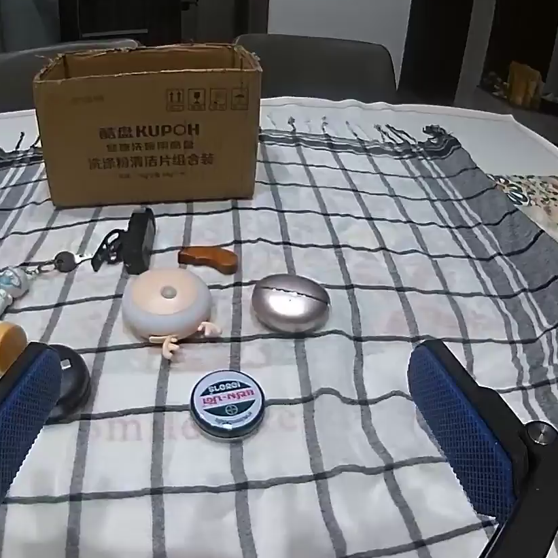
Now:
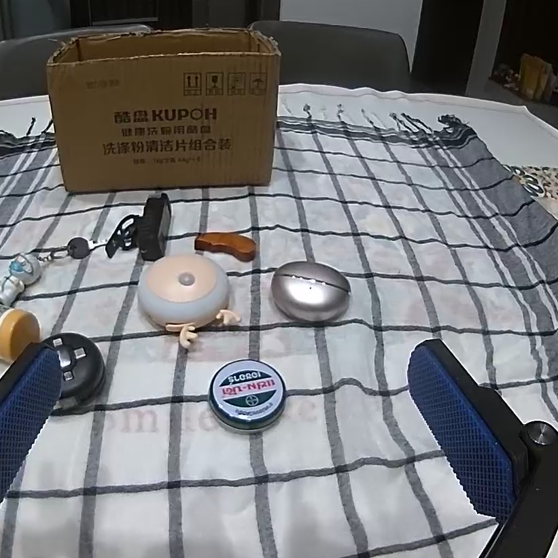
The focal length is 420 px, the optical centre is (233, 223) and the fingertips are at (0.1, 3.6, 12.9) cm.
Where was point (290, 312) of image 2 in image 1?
[271, 324]
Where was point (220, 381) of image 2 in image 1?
[201, 391]
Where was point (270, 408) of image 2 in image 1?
[249, 417]
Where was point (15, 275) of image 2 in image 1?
[4, 288]
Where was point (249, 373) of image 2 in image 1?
[228, 383]
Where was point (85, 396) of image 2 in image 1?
[72, 406]
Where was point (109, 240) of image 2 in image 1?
[94, 254]
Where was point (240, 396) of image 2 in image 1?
[220, 405]
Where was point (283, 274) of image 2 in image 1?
[264, 286]
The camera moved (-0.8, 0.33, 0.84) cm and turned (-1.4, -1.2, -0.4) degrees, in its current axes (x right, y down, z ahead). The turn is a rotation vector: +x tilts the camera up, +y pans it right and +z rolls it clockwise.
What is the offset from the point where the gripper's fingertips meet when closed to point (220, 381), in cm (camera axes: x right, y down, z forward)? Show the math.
In image 1: (201, 391)
Lens distortion: too large to triangulate
Depth ≈ 25.4 cm
Right of the camera ≈ -0.8 cm
Down from the camera ≈ 10.0 cm
Offset = (right, down, depth) - fingertips = (-0.8, 10.0, 25.4) - (0.1, 3.6, 12.9) = (-0.9, 6.4, 12.5) cm
Would the fingertips close on that exact spot? no
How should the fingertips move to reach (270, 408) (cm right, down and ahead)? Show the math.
In image 1: (249, 417)
Lens distortion: too large to triangulate
Depth ≈ 24.0 cm
Right of the camera ≈ 2.3 cm
Down from the camera ≈ 11.3 cm
Offset = (right, down, depth) - fingertips = (2.3, 11.3, 24.0) - (0.1, 3.6, 12.9) = (2.2, 7.7, 11.1) cm
Would the fingertips close on that exact spot? no
